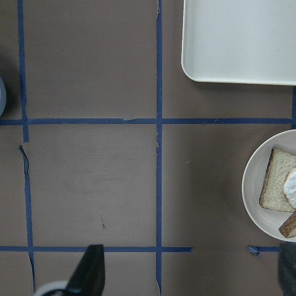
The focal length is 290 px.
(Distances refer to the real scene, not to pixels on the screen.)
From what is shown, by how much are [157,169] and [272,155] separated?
0.675 feet

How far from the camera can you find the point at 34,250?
0.554 meters

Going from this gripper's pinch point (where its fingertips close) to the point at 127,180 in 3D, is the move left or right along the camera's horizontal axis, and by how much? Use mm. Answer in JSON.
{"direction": "left", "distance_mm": 60}

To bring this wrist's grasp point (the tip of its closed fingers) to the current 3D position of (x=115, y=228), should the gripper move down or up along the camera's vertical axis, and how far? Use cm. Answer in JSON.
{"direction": "down", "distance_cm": 9.2}

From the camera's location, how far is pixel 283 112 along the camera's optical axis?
19.49 inches

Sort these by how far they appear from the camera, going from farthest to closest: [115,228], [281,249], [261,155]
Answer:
[115,228] > [261,155] > [281,249]

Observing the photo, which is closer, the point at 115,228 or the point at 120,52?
the point at 120,52

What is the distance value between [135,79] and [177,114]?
0.320 feet

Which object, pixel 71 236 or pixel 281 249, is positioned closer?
pixel 281 249

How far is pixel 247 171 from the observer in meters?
0.489

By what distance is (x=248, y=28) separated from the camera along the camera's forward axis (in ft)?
1.588

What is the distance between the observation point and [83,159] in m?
0.530

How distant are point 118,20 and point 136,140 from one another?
8.35 inches

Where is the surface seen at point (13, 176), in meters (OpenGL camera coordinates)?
(-0.247, -0.052, -0.542)

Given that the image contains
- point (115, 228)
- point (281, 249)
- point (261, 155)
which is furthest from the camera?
point (115, 228)

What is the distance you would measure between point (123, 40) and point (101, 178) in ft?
0.819

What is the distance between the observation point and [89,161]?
1.738 ft

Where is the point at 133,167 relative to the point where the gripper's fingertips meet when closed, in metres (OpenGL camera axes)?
(-0.049, 0.023, -0.365)

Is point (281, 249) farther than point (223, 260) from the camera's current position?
No

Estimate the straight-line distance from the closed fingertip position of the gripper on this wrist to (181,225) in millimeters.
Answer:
381

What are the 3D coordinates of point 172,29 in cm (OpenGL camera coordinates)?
(4.3, 20.7, -49.5)

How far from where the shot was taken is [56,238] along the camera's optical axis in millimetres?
548

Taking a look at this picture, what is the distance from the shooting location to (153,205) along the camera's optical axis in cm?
52.9

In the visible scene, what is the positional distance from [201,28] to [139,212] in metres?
0.347

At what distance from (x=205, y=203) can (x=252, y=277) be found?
0.170m

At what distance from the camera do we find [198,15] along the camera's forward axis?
488mm

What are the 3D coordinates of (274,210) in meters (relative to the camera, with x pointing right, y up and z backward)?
(0.233, -0.115, -0.510)
